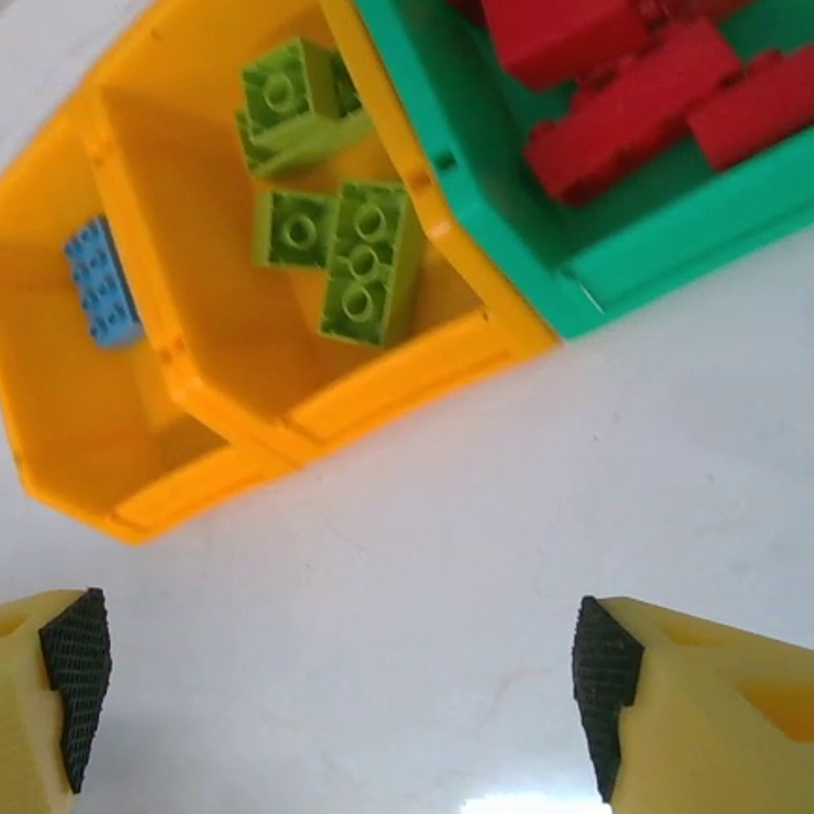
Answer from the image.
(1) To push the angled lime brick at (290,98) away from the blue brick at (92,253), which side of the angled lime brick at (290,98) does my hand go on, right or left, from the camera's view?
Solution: Left.
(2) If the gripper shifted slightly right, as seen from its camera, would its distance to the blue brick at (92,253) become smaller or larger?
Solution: Larger.
